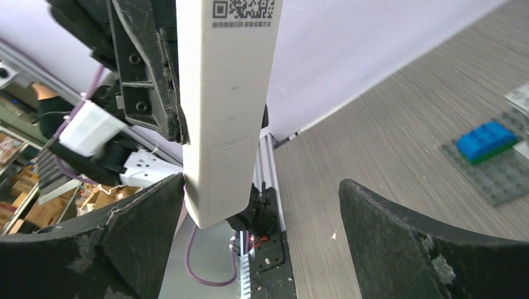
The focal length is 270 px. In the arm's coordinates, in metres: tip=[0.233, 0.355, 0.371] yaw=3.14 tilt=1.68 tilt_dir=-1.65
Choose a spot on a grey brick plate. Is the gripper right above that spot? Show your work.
Grey brick plate: pixel (498, 177)
Spot straight below the gripper: (260, 180)
Error right in the image ≈ 0.173 m
Error up in the image ≈ 0.158 m
Image right, in the arm's axes = (cos(yaw), sin(yaw)) = (cos(3.14), sin(3.14)) = (-1.000, 0.002)
Image up, in the arm's axes = (-sin(yaw), cos(yaw)) = (-0.002, -1.000)
Move = error right × image right + error up × image up = 0.173 × (-1.000, 0.002) + 0.158 × (-0.002, -1.000) = (-0.173, -0.158) m
New position = tip + move = (0.233, 0.355) + (-0.173, -0.158) = (0.060, 0.197) m
Distance to move = √((-0.173)² + (-0.158)²) = 0.234 m
Lined up (within 0.02 m)? 0.234 ≥ 0.02, so no
